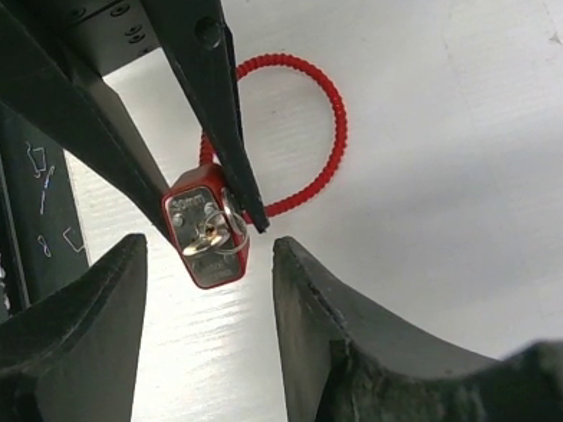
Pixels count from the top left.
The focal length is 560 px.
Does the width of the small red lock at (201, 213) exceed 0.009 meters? Yes
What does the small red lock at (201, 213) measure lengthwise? ~0.036 meters
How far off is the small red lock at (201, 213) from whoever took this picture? ~0.168 meters
